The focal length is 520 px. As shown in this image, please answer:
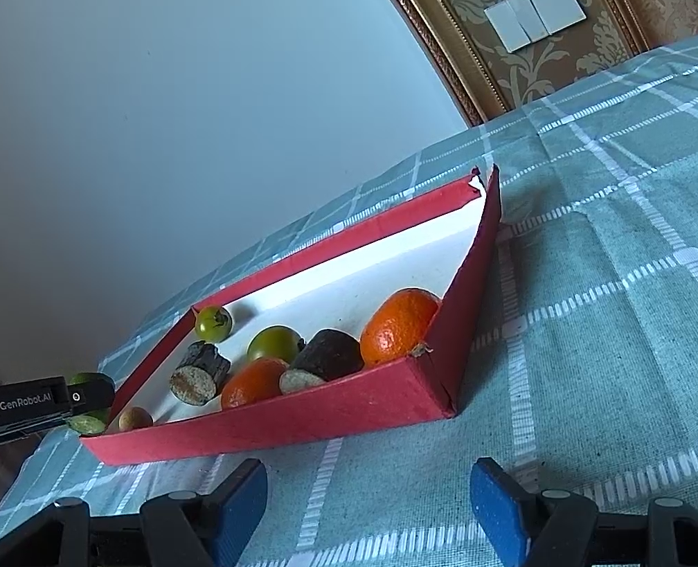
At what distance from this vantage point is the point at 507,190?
0.388 meters

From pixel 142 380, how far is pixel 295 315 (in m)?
0.158

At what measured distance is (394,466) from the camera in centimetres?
19.8

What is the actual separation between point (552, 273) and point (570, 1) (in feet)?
2.615

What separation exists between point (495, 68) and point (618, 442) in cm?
82.8

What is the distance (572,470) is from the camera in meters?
0.145

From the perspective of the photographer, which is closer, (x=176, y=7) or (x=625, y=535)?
(x=625, y=535)

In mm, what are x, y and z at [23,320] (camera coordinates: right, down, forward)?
(-767, 64, 1048)

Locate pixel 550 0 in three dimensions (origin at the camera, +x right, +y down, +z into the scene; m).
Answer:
(0.351, -0.522, 0.783)

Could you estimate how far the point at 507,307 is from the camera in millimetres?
250

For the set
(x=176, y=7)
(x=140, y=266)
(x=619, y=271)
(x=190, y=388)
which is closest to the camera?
(x=619, y=271)

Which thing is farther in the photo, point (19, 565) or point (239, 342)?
point (239, 342)

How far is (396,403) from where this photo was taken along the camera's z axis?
0.208m

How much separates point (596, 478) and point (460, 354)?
94 millimetres

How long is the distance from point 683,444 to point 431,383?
9.9cm

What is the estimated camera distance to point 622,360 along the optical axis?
0.564 feet

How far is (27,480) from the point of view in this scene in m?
0.512

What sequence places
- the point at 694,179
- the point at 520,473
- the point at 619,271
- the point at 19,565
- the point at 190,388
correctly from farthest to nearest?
1. the point at 190,388
2. the point at 694,179
3. the point at 619,271
4. the point at 520,473
5. the point at 19,565

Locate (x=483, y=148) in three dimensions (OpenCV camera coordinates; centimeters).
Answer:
(14.7, -15.2, 54.9)

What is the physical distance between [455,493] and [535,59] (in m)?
0.865

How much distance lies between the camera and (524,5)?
78.9 cm

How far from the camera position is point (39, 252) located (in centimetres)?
100.5

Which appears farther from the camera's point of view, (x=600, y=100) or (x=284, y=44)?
(x=284, y=44)
